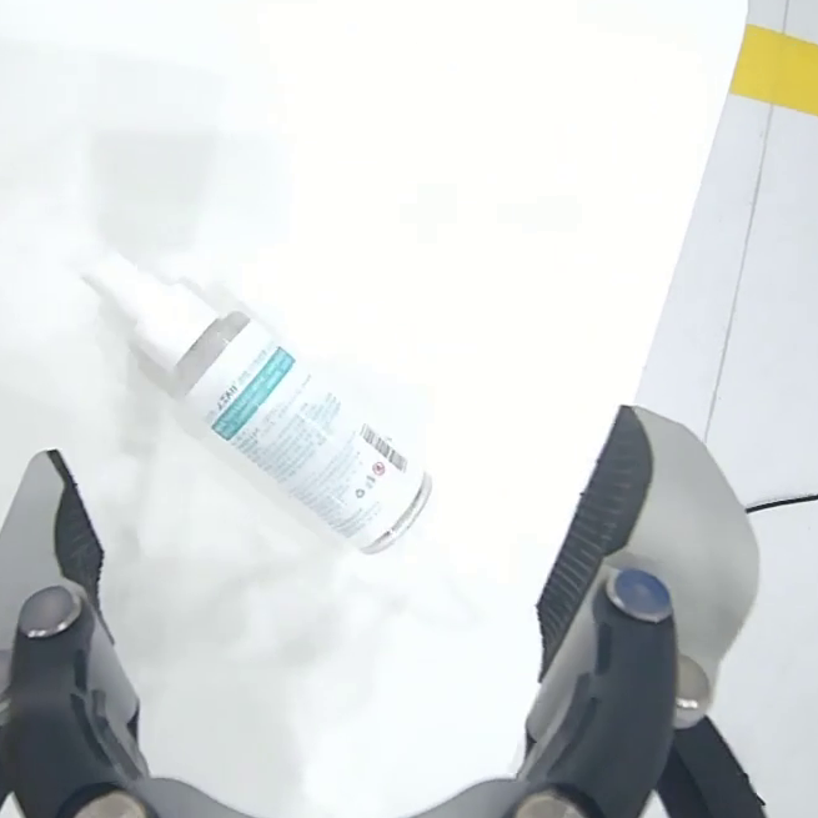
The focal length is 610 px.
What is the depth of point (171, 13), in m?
0.217
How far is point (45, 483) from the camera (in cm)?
10.7
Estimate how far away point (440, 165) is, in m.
0.237
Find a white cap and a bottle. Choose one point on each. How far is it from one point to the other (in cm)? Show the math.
White cap: at (169, 319), depth ≈ 20.1 cm
Bottle: at (257, 401), depth ≈ 20.0 cm
Offset in the image plane ≈ 4.1 cm
Depth offset = 20.1 - 20.0 = 0.1 cm
Distance = √(offset in the image plane² + depth offset²) = √(4.1² + 0.1²) = 4.1 cm
